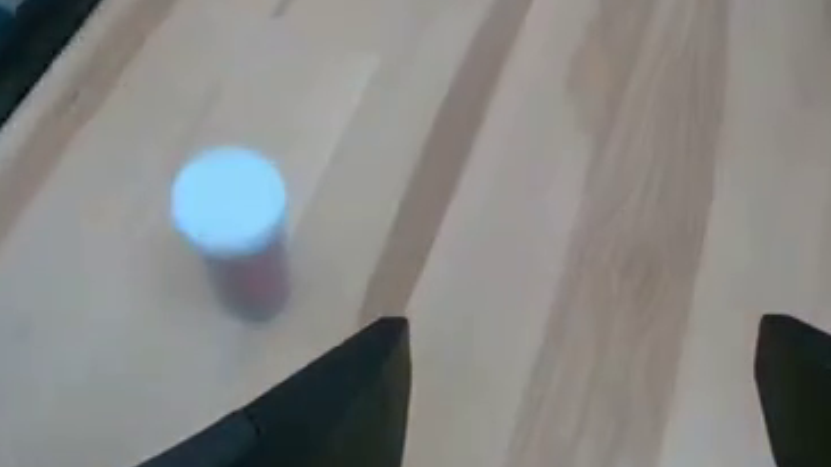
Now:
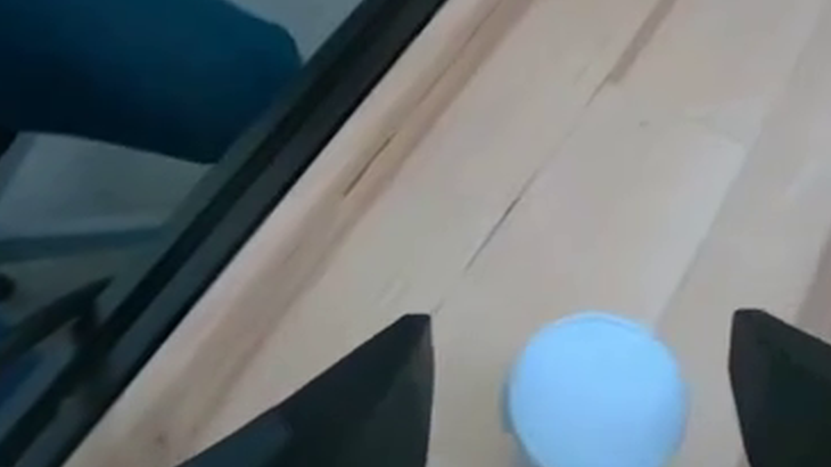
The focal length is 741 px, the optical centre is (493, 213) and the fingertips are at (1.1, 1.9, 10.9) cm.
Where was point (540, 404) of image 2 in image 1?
[196, 210]
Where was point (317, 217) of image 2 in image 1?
[39, 135]
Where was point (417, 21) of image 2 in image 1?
out of view
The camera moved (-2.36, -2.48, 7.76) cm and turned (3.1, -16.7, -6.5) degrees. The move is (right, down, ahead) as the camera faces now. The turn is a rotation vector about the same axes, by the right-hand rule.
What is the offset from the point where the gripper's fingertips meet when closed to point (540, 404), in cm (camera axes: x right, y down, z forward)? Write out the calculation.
Same point in image 1: (196, 210)
Lens distortion: small
Corrected for the turn = (196, 210) rotated by (-3.1, 16.7, 6.5) degrees = (426, 230)
Parallax in y = 230 − 404 = -174 px
Pixels from centre = 230 − 213 = 17 px
Depth = (focal length × move down − pixels from centre × move ahead) ÷ parallax = (741 × (-2.48) − 17 × 7.76) ÷ (-174) = (-1837.68 − 131.92) ÷ (-174) = -1969.6 ÷ (-174) = 11.3 cm
Right of the camera = (x − centre x) × depth ÷ focal length = (540 − 493) × 11.3 ÷ 741 = 0.7 cm
Down from the camera = (y − centre y) × depth ÷ focal length = (404 − 213) × 11.3 ÷ 741 = 2.9 cm
From the fingertips = (right, down, depth) − fingertips = (0.7, 2.9, 11.3) − (1.1, 1.9, 10.9) = (-0.4, 1.0, 0.4) cm
Would closing now pinch that exact spot? maybe
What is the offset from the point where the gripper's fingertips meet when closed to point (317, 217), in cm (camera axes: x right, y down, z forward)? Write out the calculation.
Same point in image 1: (39, 135)
Lens distortion: small
Corrected for the turn = (39, 135) rotated by (-3.1, 16.7, 6.5) degrees = (306, 149)
Parallax in y = 149 − 217 = -68 px
Pixels from centre = 149 − 213 = -64 px
Depth = (focal length × move down − pixels from centre × move ahead) ÷ parallax = (741 × (-2.48) − (-64) × 7.76) ÷ (-68) = (-1837.68 − (-496.64)) ÷ (-68) = -1341.04 ÷ (-68) = 19.7 cm
Right of the camera = (x − centre x) × depth ÷ focal length = (317 − 493) × 19.7 ÷ 741 = -4.7 cm
Down from the camera = (y − centre y) × depth ÷ focal length = (217 − 213) × 19.7 ÷ 741 = 0.1 cm
From the fingertips = (right, down, depth) − fingertips = (-4.7, 0.1, 19.7) − (1.1, 1.9, 10.9) = (-5.8, -1.8, 8.8) cm
Would closing now pinch that exact spot? no
